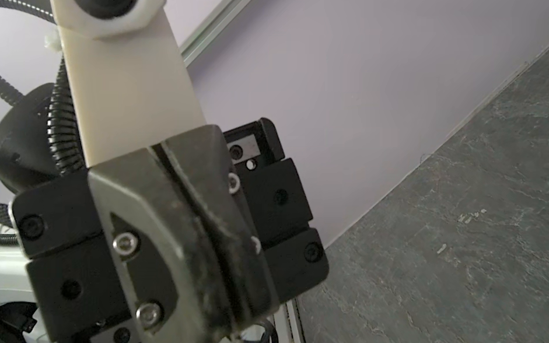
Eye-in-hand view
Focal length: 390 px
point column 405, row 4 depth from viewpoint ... 61.8 cm
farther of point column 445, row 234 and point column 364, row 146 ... point column 364, row 146
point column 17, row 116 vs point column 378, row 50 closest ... point column 17, row 116
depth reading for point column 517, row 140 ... 53.8 cm
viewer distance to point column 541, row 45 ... 66.8 cm
